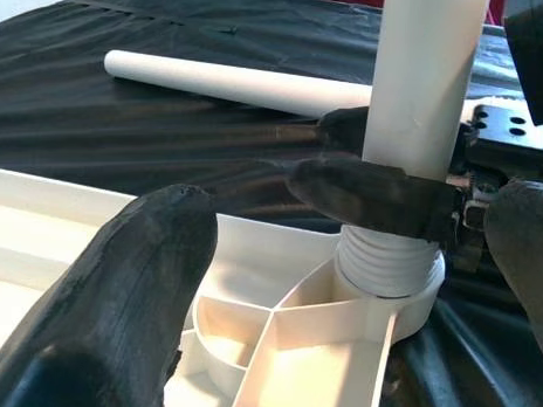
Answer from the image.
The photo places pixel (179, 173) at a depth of 364 millimetres.
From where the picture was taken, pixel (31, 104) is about 457 millimetres away.
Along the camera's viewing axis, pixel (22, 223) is 306 millimetres out.
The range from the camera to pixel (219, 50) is 536 millimetres.
